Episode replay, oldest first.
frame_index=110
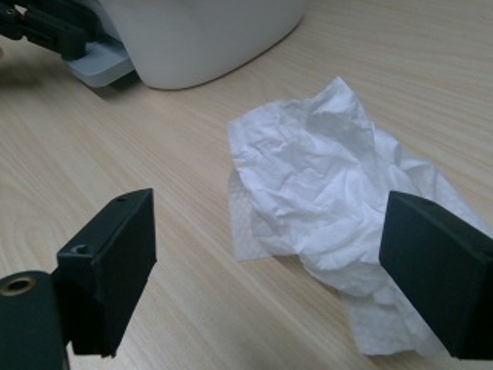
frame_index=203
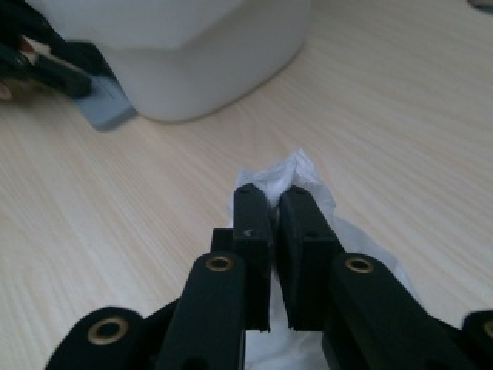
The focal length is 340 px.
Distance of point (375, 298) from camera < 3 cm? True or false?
false

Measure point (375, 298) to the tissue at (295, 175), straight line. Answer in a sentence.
The estimated distance from the tissue at (295, 175) to point (375, 298) is 6.9 cm.

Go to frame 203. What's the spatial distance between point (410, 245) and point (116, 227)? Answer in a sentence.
The actual distance between point (410, 245) and point (116, 227) is close to 18.1 cm.

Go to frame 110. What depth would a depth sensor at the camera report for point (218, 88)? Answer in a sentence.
From where the picture was taken, point (218, 88) is about 25.0 cm away.

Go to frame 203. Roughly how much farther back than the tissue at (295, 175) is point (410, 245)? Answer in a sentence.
Measured from the camera, point (410, 245) sits behind the tissue at (295, 175) by 7.1 cm.

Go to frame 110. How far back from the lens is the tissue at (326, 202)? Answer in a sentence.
The estimated depth of the tissue at (326, 202) from the camera is 13.5 cm.

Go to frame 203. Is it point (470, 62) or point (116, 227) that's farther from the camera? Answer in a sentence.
Between point (470, 62) and point (116, 227), the object deeper in the scene is point (470, 62).

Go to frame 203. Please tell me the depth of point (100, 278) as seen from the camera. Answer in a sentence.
The image puts point (100, 278) at a depth of 19.8 cm.

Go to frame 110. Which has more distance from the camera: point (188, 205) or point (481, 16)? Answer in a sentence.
Looking at point (481, 16) and point (188, 205), the one further back is point (481, 16).

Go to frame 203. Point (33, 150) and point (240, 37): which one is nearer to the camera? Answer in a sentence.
Comparing point (33, 150) and point (240, 37), the smaller distance from the camera belongs to point (240, 37).

